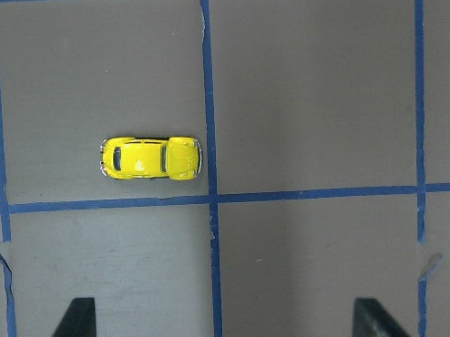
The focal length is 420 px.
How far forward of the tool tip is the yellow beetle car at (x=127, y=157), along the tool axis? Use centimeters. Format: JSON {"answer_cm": 30.8}
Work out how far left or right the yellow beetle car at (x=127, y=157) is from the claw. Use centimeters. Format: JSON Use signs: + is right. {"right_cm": -7.9}
